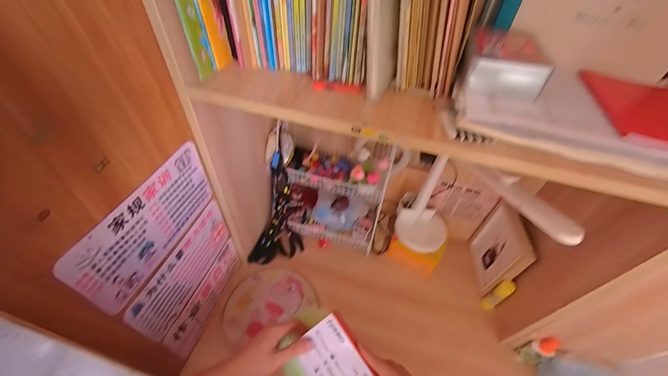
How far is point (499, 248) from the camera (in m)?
0.728
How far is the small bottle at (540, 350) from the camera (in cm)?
63.2
